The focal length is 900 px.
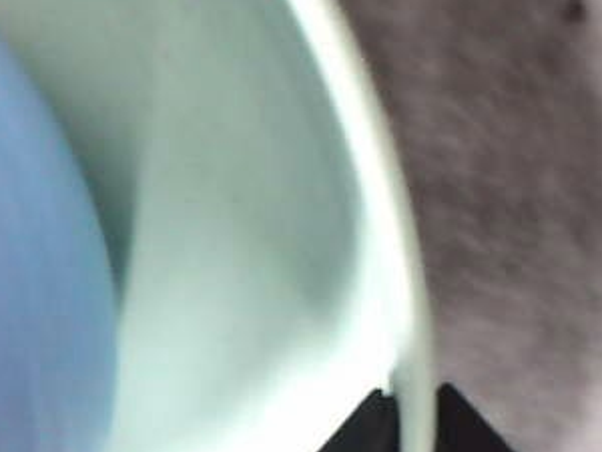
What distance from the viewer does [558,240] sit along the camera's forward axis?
0.126 meters

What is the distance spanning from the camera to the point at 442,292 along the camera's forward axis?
0.445 feet

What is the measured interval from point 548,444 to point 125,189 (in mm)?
75

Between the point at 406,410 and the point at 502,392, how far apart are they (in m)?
0.027

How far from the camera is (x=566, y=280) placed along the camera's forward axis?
12.7cm

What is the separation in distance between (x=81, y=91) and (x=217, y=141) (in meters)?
0.023

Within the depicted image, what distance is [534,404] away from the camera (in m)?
0.133

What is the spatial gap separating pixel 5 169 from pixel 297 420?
2.19 inches

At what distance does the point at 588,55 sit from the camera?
0.118 meters

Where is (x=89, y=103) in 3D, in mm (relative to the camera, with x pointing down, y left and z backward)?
(-19, 32, -141)

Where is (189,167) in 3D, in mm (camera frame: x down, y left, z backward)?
(-9, 16, -137)

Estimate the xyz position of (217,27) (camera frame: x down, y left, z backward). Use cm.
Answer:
(-2.8, 1.2, -13.0)

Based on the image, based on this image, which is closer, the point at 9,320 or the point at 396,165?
the point at 9,320

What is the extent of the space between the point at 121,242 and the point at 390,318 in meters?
0.045

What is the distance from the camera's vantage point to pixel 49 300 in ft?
0.387

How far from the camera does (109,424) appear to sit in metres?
0.140

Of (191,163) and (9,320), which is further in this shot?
(191,163)

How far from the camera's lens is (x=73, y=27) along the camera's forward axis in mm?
139

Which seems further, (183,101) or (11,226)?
(183,101)

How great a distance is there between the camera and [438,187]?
132mm

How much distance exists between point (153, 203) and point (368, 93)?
37 millimetres
